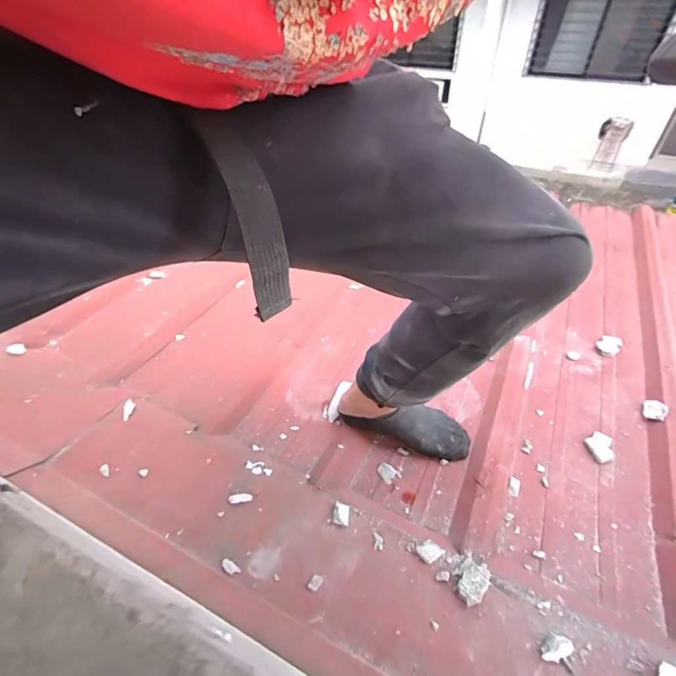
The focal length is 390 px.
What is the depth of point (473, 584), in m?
0.54
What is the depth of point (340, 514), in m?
0.61
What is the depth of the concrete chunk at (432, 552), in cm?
57.3
